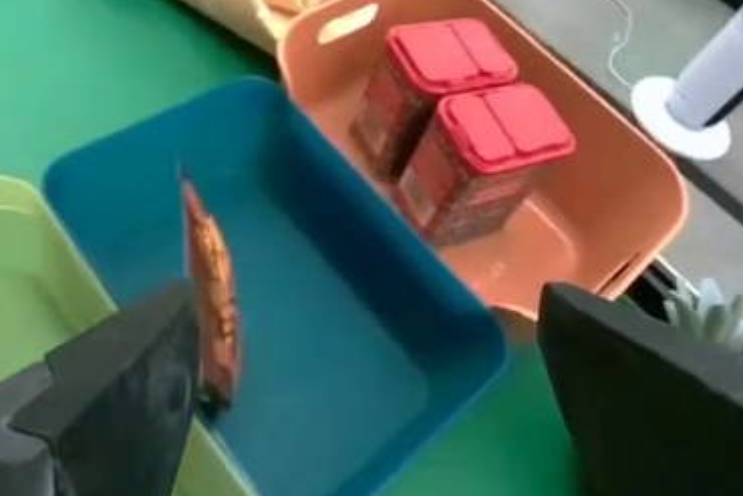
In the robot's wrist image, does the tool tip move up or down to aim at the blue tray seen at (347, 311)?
Go down to aim at the blue tray seen at (347, 311).

